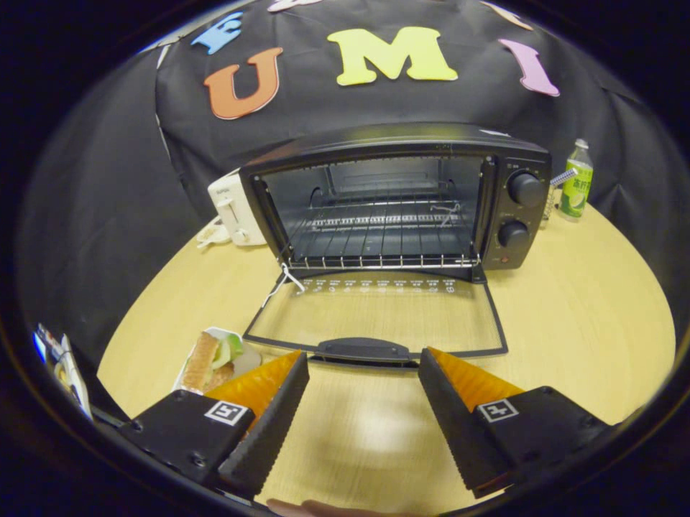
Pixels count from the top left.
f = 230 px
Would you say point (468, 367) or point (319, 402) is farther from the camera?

point (319, 402)

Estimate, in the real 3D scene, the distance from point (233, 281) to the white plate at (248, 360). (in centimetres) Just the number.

20.9

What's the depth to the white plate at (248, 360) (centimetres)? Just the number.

20.2

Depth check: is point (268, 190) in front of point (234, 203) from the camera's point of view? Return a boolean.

True

